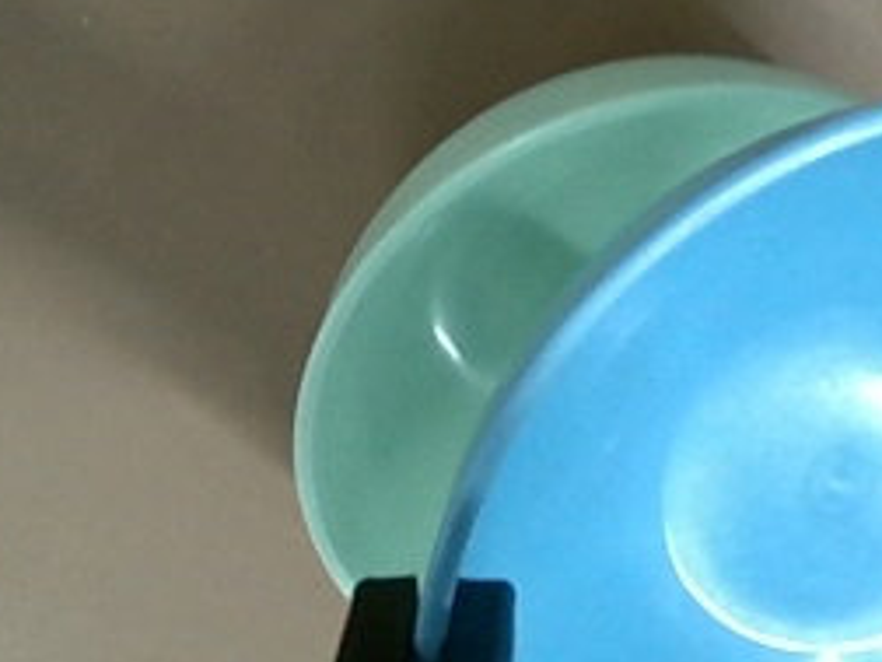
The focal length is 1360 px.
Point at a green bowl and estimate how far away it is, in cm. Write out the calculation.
Location: (439, 323)
Opposite edges: (301, 505), (699, 57)
Span in the image = sqrt((699 - 301)^2 + (505 - 57)^2) = 599 px
True span ≈ 10.1 cm
Depth = focal length * true span / span in the image = 1360 * 10.1 / 599 = 22.9 cm
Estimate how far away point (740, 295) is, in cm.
18.0
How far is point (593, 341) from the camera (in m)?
0.171
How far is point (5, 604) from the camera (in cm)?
29.8
